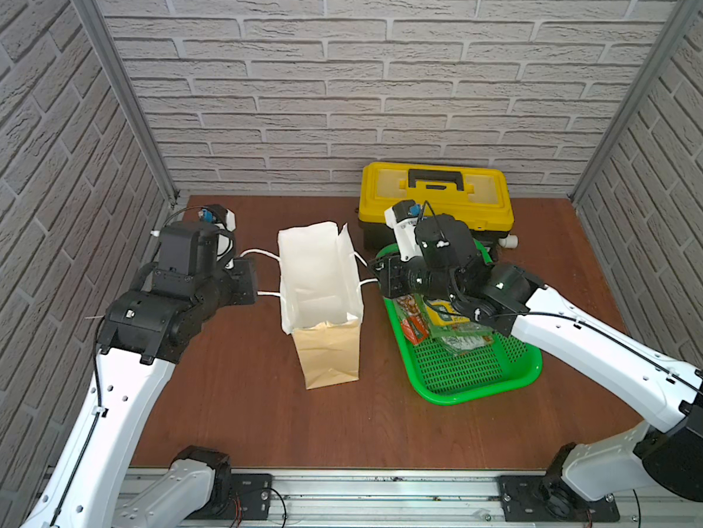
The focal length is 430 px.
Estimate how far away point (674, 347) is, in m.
0.895
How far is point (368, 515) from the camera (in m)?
0.740
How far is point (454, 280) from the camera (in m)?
0.544
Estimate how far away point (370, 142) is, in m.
1.132
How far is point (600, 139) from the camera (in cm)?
111.1
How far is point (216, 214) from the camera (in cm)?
60.0
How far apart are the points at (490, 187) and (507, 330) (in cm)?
56.5
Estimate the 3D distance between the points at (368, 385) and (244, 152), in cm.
68.4
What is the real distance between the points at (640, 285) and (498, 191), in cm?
39.6
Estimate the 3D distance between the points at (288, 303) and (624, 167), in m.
0.908
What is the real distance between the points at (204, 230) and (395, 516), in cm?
60.5
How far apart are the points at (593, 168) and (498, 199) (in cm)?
36.3
